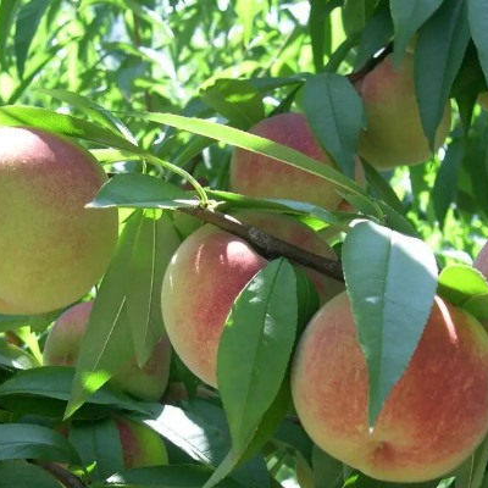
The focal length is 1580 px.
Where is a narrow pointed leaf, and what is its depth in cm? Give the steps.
Location: (388, 300)
Edge pixels: (371, 425), (388, 229)
Size in pixels = sqrt((388 - 371)^2 + (425 - 229)^2) = 197 px
Real size: about 6.3 cm
Depth = focal length * real size / size in pixels = 1580 * 6.3 / 197 = 50.5 cm
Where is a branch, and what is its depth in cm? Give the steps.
Location: (267, 242)
Edge pixels: (178, 209), (343, 275)
Size in pixels = sqrt((343 - 178)^2 + (275 - 209)^2) = 178 px
Real size: about 6.8 cm
Depth = focal length * real size / size in pixels = 1580 * 6.8 / 178 = 60.4 cm
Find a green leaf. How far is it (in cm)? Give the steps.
Location: (254, 145)
Edge pixels: (132, 114), (366, 197)
Size in pixels = sqrt((366 - 132)^2 + (197 - 114)^2) = 248 px
Real size: about 9.3 cm
Depth = focal length * real size / size in pixels = 1580 * 9.3 / 248 = 59.3 cm
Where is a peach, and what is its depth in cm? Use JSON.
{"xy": [414, 403], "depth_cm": 54.1}
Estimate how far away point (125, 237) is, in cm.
64.7
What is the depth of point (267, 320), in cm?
55.6
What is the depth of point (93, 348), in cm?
64.3
